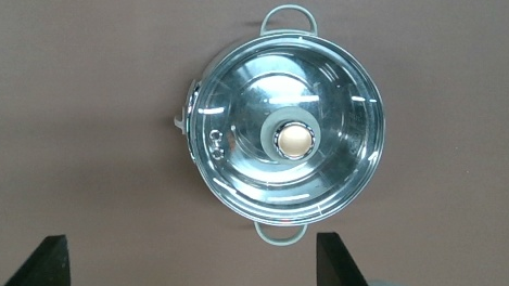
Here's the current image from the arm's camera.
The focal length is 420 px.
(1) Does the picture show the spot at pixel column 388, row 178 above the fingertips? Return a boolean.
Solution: True
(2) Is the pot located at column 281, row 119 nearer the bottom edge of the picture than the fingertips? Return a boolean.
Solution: False
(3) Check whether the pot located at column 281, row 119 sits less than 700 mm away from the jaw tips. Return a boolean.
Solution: True
